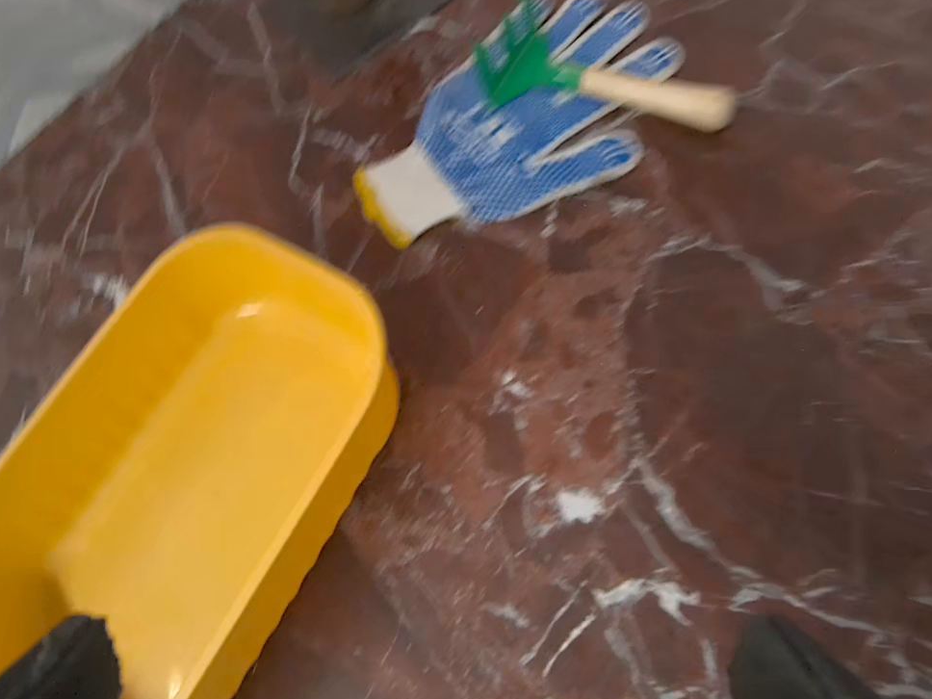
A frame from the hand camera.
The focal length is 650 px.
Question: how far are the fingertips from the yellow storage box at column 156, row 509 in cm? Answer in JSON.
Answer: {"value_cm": 33.0}

